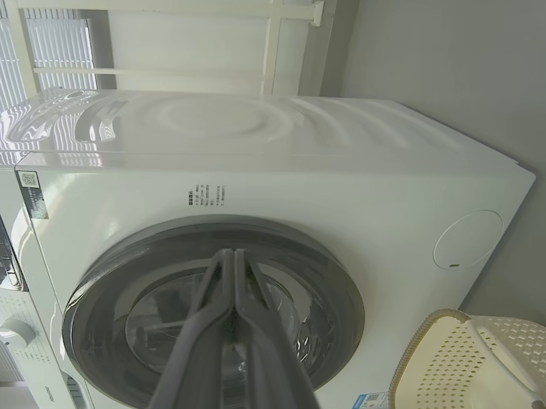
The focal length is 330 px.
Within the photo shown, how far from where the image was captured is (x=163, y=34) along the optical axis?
1215 mm

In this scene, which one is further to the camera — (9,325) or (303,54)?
(303,54)

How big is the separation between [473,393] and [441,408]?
62 millimetres

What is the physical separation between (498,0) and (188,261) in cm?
67.8

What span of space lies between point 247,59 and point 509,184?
1.057 m

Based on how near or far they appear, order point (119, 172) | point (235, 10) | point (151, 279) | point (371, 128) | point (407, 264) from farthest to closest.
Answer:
point (235, 10) → point (371, 128) → point (407, 264) → point (151, 279) → point (119, 172)

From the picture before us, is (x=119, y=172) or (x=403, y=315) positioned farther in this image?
(x=403, y=315)

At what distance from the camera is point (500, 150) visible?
0.603 metres

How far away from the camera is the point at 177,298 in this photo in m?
0.509

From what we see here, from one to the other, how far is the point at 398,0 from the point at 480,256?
698mm

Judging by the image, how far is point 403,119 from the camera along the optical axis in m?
0.755

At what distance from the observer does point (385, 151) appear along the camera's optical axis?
541 millimetres

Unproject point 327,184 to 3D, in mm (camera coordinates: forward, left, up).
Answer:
(445, -69, 25)

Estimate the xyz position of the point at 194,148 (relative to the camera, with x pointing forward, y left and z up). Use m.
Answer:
(0.459, 0.112, 0.079)

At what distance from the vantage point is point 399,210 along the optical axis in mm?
488

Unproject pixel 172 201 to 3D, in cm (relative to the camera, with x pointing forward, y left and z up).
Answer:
(41.1, 13.1, 0.4)

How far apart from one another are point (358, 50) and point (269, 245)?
36.00 inches

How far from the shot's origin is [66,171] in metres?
0.365

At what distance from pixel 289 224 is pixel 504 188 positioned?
0.312m

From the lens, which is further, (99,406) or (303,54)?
(303,54)

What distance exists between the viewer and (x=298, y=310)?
0.553 m

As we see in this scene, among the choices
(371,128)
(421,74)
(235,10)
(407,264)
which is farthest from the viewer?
(235,10)

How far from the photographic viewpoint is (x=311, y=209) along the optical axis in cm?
45.8
